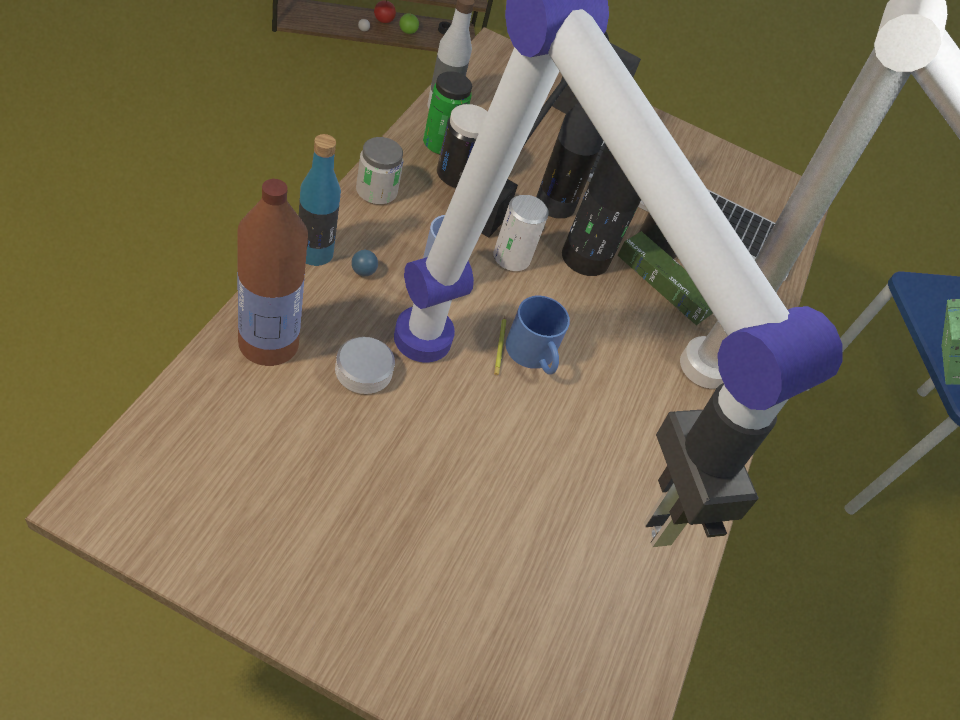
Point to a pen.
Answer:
[500,346]

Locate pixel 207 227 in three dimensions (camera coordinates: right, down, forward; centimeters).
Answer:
(-72.7, -35.4, 236.4)

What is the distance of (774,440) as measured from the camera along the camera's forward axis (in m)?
2.34

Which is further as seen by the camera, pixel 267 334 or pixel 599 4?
pixel 267 334

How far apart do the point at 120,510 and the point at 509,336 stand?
2.006 ft

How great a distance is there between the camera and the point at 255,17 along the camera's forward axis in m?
2.95

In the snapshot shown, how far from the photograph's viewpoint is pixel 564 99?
1.78m

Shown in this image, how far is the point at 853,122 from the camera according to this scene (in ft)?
3.46

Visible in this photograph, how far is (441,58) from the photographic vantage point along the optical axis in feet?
5.32

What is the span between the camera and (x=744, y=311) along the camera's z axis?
73.9 centimetres

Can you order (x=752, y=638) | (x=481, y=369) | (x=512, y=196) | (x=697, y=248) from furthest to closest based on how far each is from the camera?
(x=752, y=638) > (x=512, y=196) > (x=481, y=369) > (x=697, y=248)

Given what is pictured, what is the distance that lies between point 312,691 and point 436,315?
87.2 cm

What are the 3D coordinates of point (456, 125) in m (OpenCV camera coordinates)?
(-0.040, -0.397, 1.501)

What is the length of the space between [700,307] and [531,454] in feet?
1.39

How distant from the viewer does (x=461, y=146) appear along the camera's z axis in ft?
4.99

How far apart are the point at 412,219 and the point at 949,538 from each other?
1.67 metres

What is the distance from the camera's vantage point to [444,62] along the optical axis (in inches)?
63.83
